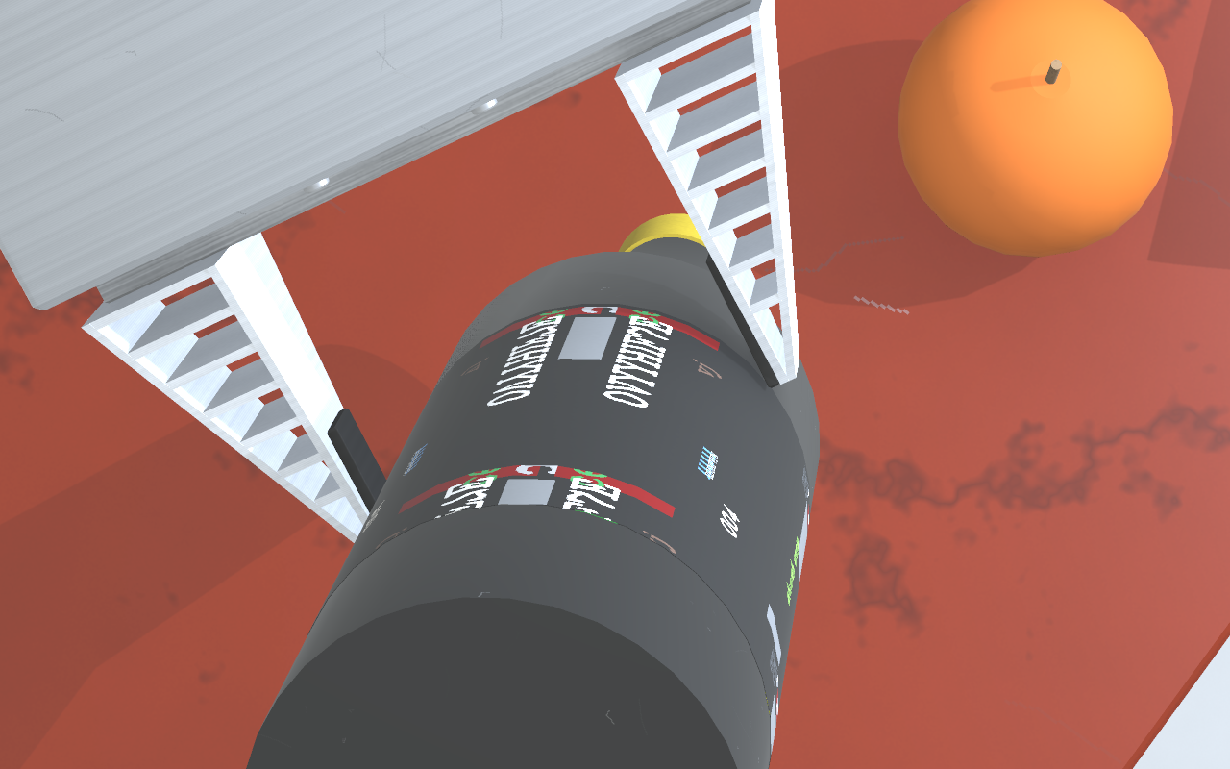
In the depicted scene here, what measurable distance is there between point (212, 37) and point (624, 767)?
0.17 metres

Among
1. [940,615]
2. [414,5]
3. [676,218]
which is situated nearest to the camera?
[414,5]

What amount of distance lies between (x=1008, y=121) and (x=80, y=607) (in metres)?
0.25

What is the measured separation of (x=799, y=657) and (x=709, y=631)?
0.31 meters

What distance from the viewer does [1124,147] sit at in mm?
824

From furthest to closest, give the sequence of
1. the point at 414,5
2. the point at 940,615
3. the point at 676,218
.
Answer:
1. the point at 940,615
2. the point at 676,218
3. the point at 414,5

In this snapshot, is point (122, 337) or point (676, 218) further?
point (676, 218)

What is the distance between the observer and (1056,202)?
824mm

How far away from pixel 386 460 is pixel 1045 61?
0.18m

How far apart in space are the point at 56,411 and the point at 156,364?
0.21 metres

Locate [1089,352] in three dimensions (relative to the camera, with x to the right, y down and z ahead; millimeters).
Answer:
(115, -8, 866)

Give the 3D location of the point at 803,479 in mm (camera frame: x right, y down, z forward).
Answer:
(35, 17, 651)

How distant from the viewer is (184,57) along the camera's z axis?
62.6 centimetres

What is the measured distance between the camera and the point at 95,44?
2.057 feet

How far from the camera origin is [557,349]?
627 millimetres

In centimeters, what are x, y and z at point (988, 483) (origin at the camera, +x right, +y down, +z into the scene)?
(9.0, 2.4, 85.8)

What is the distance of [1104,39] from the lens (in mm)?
826

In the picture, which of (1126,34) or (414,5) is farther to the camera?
(1126,34)

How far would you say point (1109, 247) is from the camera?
873mm

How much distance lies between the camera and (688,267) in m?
0.68

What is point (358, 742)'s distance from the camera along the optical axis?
1.705ft

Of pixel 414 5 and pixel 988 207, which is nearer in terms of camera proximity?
pixel 414 5

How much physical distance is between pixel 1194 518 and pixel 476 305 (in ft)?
0.59
